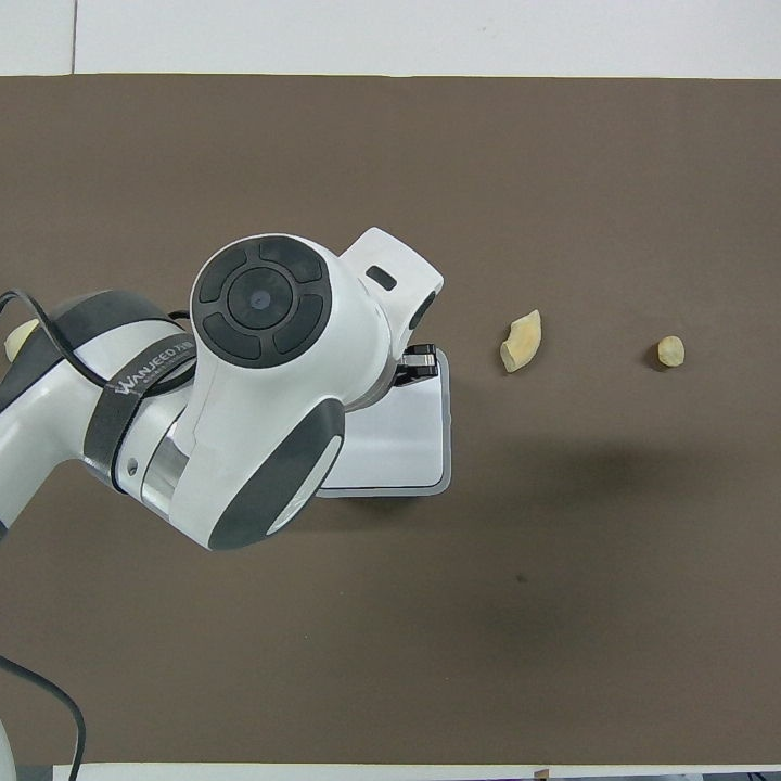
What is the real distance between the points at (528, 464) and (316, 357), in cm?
53.5
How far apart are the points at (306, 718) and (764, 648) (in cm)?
51.0
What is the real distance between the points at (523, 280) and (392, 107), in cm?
26.0
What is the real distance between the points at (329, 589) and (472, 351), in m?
0.316
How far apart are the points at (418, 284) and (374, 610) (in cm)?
46.5
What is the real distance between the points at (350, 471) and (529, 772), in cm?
39.8
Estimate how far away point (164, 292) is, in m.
0.874
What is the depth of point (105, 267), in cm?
87.5
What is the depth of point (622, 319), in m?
0.872
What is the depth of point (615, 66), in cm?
90.5
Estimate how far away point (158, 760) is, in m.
0.814
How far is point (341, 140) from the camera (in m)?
0.890
